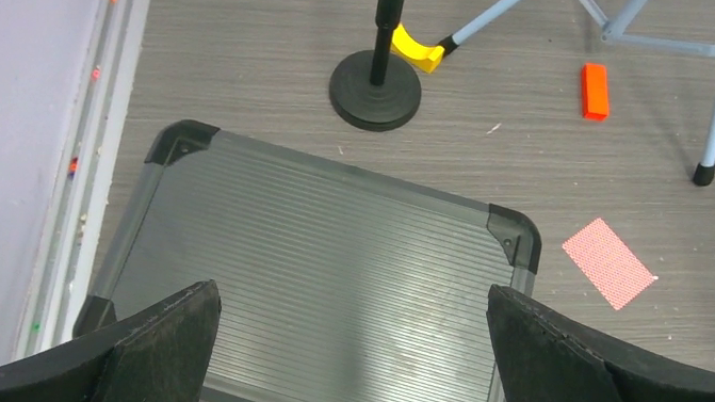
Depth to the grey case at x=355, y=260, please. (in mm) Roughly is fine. 358 millimeters
